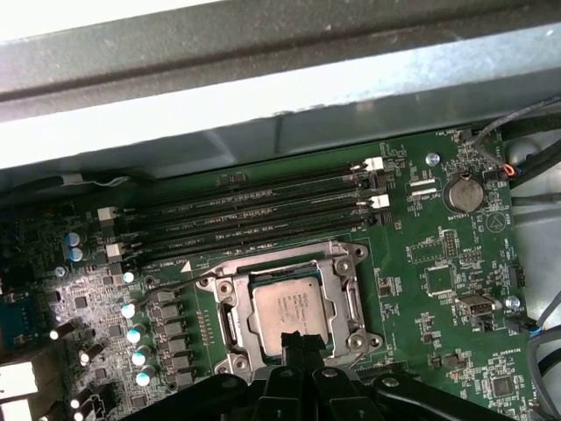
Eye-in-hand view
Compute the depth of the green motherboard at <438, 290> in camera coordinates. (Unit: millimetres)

roughly 209 mm

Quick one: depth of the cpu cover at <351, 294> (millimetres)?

roughly 201 mm

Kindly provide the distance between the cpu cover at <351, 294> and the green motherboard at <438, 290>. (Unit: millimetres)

roughly 56 mm

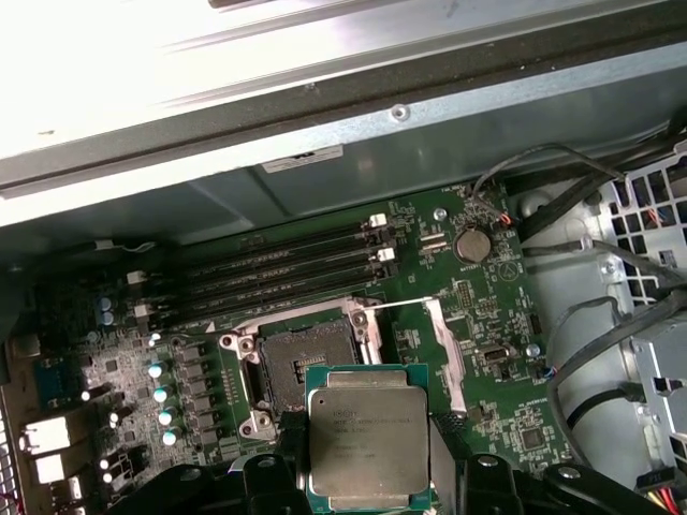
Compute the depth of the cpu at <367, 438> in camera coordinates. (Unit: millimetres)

roughly 148 mm

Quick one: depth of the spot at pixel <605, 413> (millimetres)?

roughly 264 mm

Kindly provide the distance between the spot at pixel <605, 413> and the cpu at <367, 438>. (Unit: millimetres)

roughly 198 mm

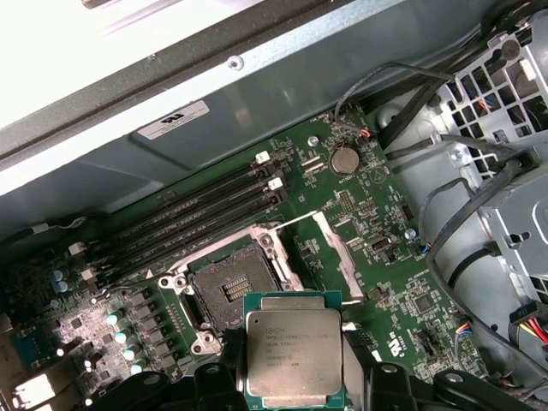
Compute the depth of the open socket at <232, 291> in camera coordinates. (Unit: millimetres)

roughly 252 mm

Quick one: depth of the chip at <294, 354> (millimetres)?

roughly 144 mm

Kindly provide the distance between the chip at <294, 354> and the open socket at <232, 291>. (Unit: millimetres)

roughly 115 mm

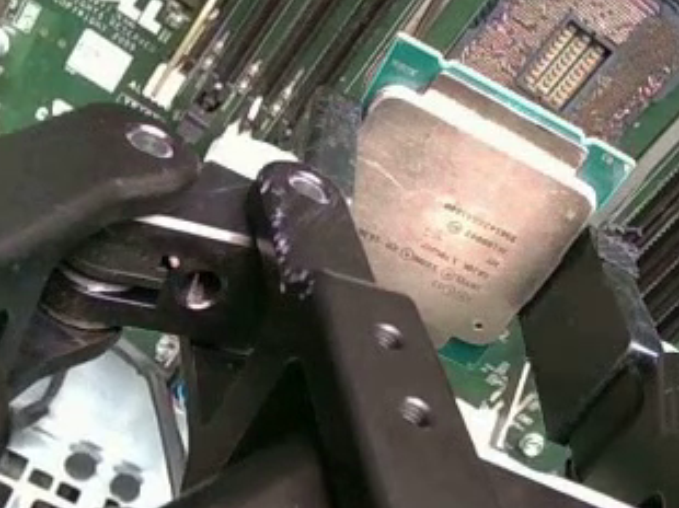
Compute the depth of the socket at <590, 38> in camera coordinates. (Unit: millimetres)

roughly 210 mm

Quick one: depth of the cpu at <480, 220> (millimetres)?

roughly 144 mm

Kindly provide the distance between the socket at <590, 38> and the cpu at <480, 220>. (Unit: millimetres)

roughly 90 mm

